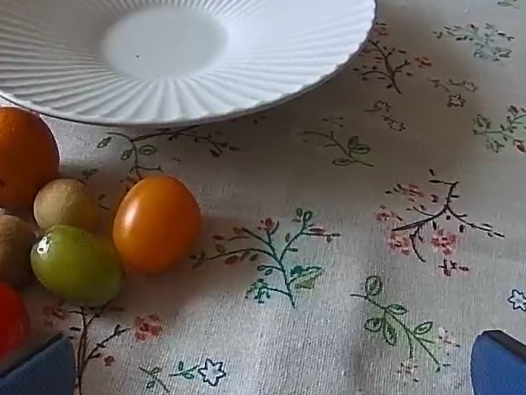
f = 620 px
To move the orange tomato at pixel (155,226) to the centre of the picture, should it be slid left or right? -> Right
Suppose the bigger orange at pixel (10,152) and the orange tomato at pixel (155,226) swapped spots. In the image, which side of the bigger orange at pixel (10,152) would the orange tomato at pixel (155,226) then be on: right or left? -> Left
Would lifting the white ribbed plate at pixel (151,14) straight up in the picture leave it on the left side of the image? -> Yes
